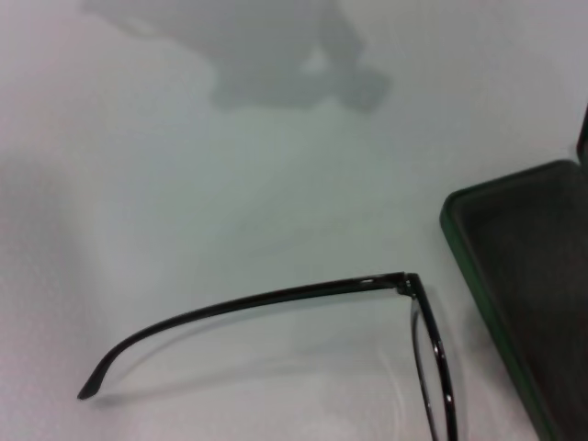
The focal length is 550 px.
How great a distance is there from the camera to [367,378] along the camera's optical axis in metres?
0.235

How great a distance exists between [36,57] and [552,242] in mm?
283

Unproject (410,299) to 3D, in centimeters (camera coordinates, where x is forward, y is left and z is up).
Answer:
(24.8, -4.9, -3.4)

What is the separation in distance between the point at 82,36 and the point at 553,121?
258 millimetres

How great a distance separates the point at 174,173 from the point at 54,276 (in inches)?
2.89

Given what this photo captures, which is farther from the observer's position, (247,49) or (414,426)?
(247,49)

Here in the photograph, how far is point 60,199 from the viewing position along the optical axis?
10.88 inches

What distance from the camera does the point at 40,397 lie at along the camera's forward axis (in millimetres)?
238

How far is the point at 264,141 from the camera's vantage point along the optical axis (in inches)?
11.16

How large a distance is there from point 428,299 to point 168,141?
0.495ft

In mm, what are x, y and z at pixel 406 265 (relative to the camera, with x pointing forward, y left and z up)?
(254, -48, -20)

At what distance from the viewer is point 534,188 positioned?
25.2cm

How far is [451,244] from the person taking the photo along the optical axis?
251mm

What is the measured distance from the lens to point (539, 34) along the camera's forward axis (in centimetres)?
30.3

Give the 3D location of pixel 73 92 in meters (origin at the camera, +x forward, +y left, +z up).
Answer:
(0.302, 0.122, 0.070)

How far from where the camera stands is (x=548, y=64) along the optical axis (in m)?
0.295

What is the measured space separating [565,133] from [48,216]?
0.257 meters

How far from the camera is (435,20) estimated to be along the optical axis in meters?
0.310

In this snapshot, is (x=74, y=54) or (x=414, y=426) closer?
(x=414, y=426)

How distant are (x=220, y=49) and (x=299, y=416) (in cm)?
19.7
